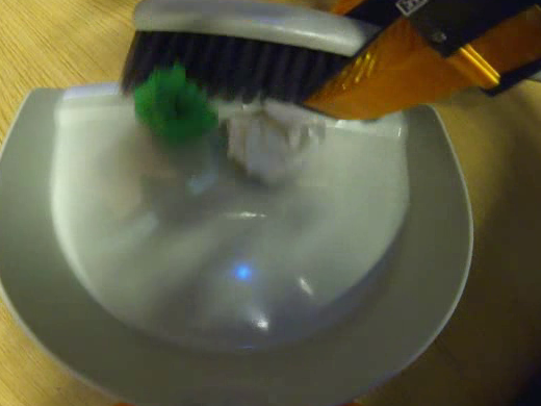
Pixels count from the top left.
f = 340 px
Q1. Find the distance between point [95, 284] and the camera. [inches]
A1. 5.2 inches

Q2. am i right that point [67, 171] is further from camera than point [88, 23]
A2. Nope

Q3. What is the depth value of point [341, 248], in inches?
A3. 6.1 inches

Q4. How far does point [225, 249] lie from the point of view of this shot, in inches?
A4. 5.8 inches

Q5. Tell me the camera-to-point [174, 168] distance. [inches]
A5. 5.9 inches

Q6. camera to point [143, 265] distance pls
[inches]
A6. 5.5 inches

